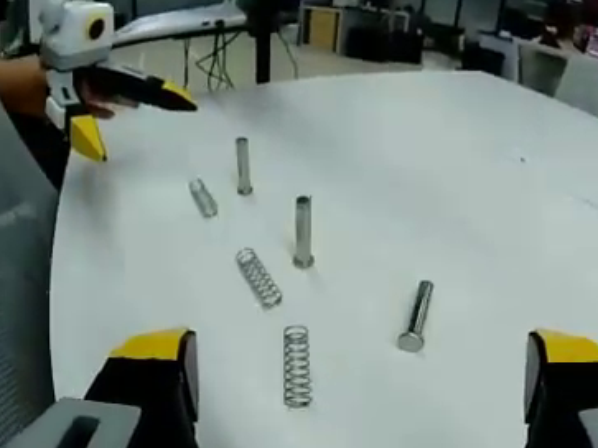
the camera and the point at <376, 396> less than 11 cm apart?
no
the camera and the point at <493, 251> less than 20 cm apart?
no
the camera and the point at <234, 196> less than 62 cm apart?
yes
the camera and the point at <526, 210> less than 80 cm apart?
yes
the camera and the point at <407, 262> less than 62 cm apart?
yes
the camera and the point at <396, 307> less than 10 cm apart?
no
